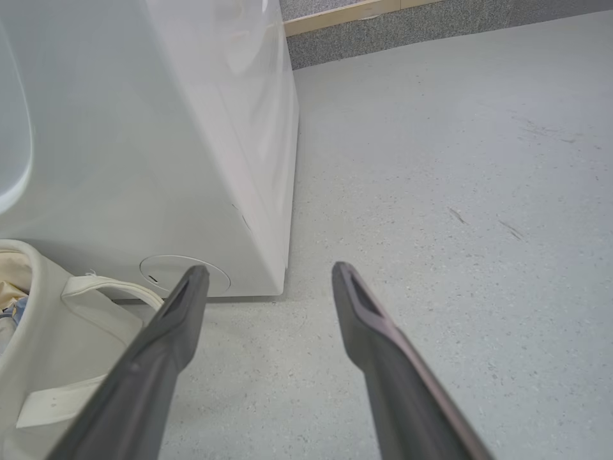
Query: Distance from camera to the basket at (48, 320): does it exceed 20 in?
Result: No
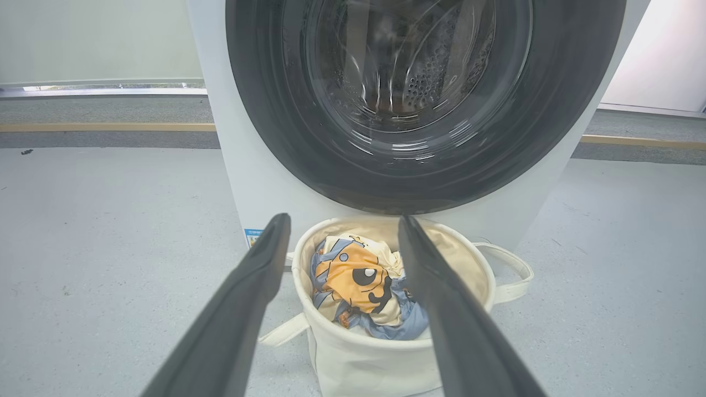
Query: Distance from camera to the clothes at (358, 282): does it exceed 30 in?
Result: No
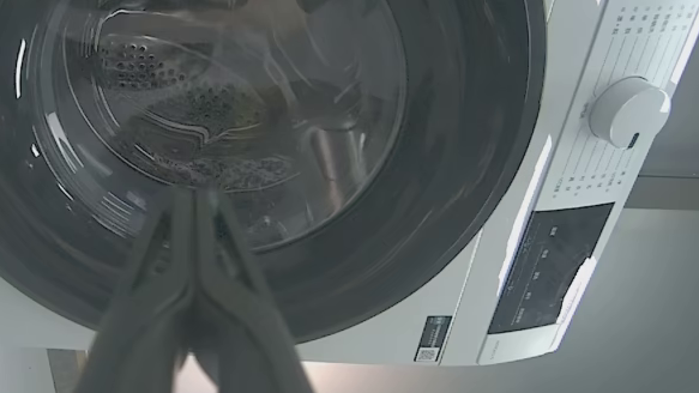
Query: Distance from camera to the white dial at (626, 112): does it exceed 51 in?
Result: No
